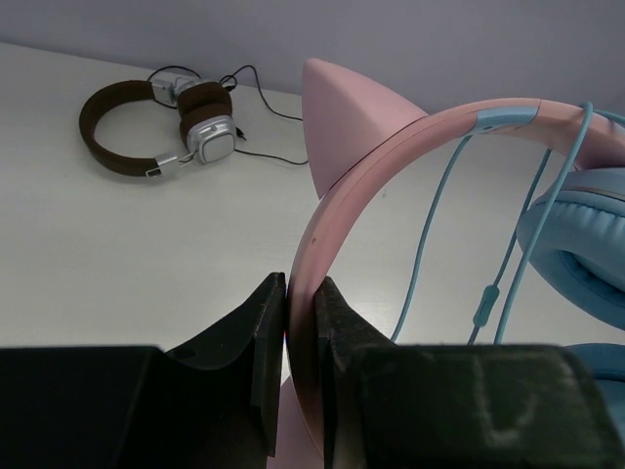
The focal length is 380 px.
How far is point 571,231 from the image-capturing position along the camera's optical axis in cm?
14.3

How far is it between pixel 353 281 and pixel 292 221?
0.118 meters

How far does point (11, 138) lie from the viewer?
474 mm

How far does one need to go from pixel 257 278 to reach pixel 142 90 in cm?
31.8

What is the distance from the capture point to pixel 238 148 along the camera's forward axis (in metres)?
0.564

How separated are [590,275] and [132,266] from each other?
0.434 m

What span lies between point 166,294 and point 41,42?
423mm

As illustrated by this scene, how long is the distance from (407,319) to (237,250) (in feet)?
0.794

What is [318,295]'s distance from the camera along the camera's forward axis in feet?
0.390

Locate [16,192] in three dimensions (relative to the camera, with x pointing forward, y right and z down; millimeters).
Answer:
(444, -351, -55)

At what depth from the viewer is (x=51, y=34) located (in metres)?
0.534

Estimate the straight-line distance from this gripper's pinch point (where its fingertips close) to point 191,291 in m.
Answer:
0.333

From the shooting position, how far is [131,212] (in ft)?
1.552

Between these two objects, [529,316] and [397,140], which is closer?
[397,140]

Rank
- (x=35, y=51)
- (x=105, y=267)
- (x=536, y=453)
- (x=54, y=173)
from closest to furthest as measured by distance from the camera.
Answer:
(x=536, y=453) → (x=105, y=267) → (x=54, y=173) → (x=35, y=51)

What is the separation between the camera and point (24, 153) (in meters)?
0.469

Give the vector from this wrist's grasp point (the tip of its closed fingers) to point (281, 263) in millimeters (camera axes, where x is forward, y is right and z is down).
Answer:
(349, -38, 14)

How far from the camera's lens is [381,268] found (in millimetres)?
537

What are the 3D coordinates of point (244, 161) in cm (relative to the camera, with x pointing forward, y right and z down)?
(55.6, -10.3, -11.4)

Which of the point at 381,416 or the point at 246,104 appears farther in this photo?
the point at 246,104

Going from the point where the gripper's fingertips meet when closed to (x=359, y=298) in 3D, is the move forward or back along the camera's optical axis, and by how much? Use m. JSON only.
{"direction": "forward", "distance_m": 0.356}

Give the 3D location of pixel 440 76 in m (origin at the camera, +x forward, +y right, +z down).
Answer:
(0.651, 0.215, -0.280)

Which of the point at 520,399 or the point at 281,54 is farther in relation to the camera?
the point at 281,54

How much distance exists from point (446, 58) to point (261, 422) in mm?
672

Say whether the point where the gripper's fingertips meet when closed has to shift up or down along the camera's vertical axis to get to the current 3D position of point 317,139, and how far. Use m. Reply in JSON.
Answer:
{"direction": "up", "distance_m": 0.052}

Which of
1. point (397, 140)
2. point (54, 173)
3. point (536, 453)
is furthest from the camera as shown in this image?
point (54, 173)

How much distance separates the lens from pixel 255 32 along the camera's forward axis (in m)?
0.557
